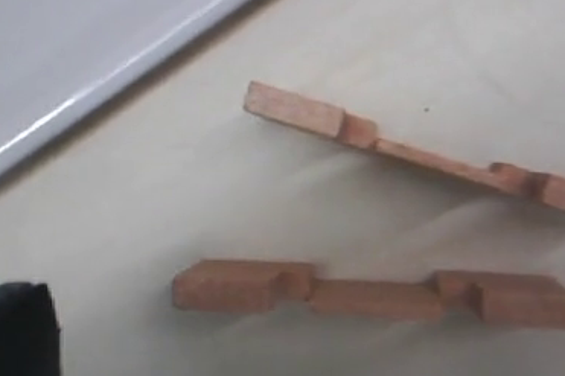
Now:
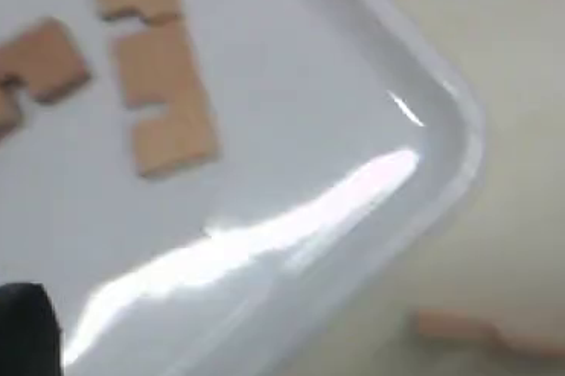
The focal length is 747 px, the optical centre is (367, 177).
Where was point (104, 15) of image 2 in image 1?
out of view
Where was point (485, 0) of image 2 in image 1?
out of view
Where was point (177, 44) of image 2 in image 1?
out of view
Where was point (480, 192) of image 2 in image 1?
out of view
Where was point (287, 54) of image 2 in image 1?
out of view
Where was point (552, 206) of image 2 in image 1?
out of view
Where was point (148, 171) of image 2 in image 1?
out of view
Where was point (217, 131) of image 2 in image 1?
out of view
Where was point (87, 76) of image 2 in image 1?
out of view
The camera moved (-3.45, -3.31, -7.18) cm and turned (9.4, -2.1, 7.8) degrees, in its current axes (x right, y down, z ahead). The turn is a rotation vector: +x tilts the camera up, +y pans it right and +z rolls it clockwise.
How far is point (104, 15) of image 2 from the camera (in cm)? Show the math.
In image 1: out of view, so can't triangulate
Depth by eye ≈ 25.0 cm
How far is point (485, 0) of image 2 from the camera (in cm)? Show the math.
In image 1: out of view, so can't triangulate
Depth by eye ≈ 24.7 cm
